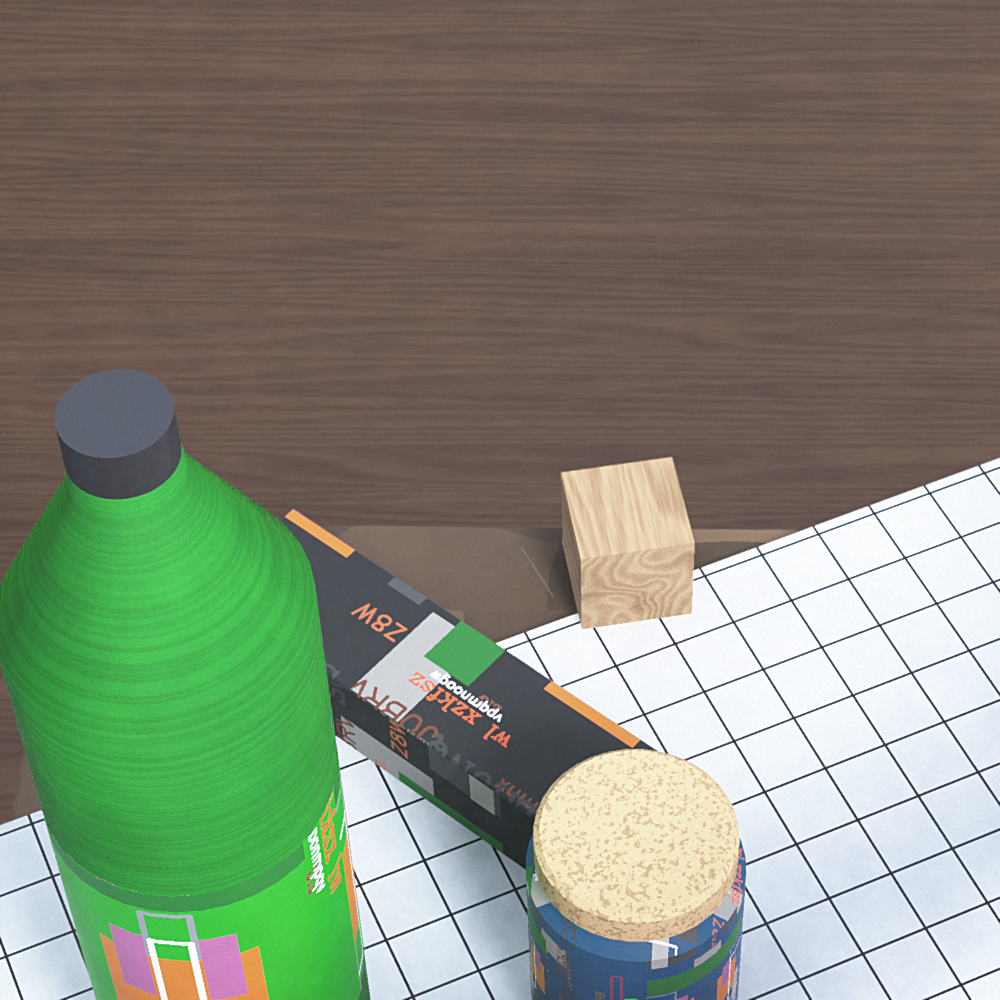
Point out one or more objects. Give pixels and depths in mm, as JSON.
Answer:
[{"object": "bottle", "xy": [179, 719], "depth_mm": 715}]

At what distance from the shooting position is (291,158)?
2.465 m

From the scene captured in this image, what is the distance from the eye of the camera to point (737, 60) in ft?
8.307

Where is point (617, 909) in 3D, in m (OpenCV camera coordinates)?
(0.036, 0.124, 0.825)

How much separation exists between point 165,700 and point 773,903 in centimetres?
31.0

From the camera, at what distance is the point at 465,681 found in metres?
0.965

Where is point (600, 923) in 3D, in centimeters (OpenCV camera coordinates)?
(3.1, 12.9, 82.9)

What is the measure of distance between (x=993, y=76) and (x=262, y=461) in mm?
788

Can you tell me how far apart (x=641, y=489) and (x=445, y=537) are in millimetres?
89

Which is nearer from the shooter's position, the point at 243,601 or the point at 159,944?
the point at 243,601

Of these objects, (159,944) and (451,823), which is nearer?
(159,944)

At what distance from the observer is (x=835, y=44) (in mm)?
2542

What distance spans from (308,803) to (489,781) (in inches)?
6.64

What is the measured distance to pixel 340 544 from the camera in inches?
39.66

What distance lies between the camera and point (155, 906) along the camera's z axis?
0.780 metres

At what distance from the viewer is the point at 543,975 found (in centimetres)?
87.7

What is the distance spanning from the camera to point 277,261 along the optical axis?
238.1 cm

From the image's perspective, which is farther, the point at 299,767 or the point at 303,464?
the point at 303,464
